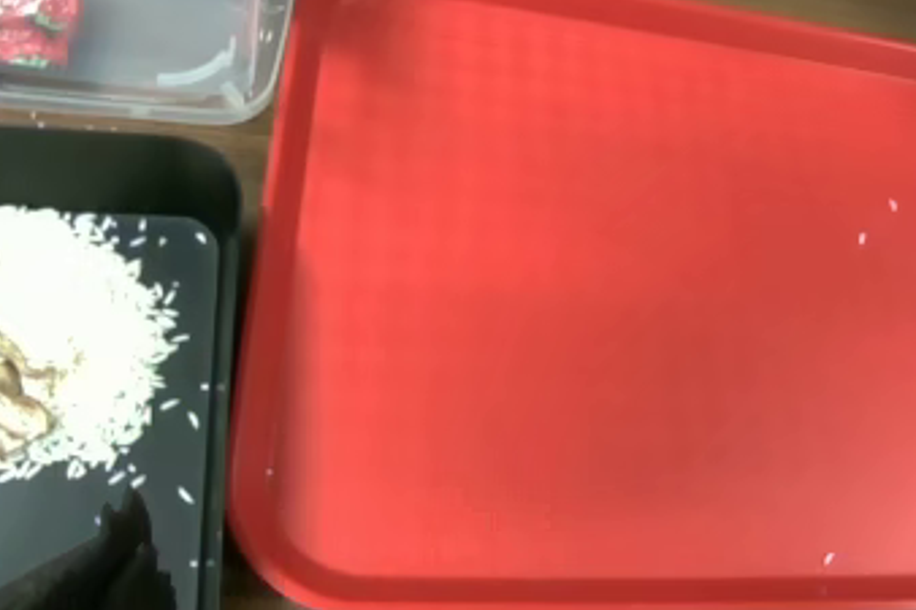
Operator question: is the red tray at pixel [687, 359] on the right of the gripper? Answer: Yes.
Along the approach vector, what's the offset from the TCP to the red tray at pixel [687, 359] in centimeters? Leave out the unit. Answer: 24.6
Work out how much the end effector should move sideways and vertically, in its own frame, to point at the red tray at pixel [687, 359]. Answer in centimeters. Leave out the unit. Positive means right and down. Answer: (4.1, 12.9)
